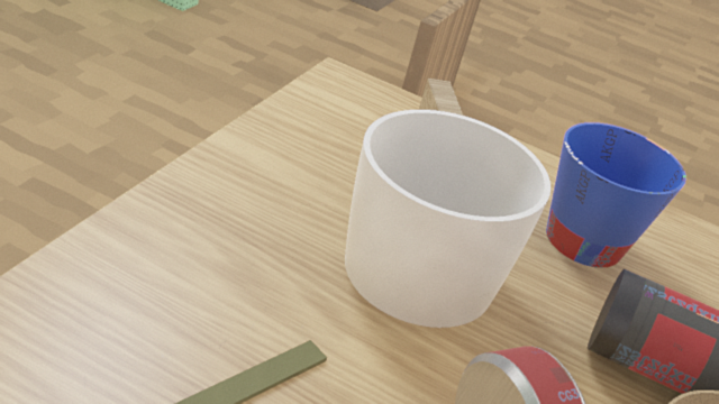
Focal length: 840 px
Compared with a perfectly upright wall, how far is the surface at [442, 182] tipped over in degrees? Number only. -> 5
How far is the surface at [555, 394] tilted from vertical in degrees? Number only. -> 76
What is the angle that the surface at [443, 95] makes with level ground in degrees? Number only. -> 0
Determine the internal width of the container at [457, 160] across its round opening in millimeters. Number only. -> 119
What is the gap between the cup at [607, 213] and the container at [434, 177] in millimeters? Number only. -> 52
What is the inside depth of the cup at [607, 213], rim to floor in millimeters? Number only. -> 83
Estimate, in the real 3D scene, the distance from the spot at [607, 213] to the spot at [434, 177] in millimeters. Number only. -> 131
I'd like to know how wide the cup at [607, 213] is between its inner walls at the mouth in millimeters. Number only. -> 91
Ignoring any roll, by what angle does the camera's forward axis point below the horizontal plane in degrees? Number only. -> 35
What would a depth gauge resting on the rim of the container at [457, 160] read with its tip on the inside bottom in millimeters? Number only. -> 93
